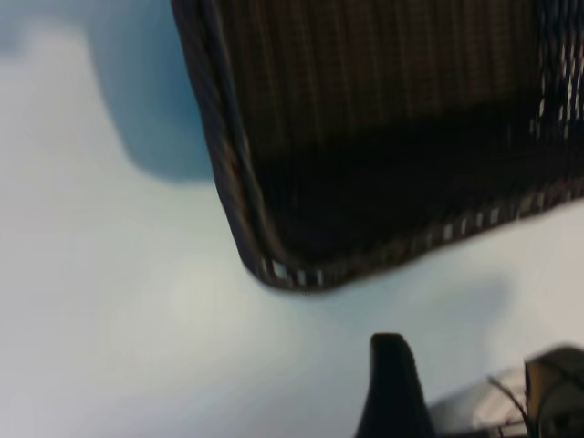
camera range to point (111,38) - 5.5 inches
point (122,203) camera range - 6.0 inches
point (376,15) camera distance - 6.9 inches
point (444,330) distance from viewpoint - 9.0 inches
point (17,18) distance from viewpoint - 5.1 inches
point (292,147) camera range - 6.7 inches
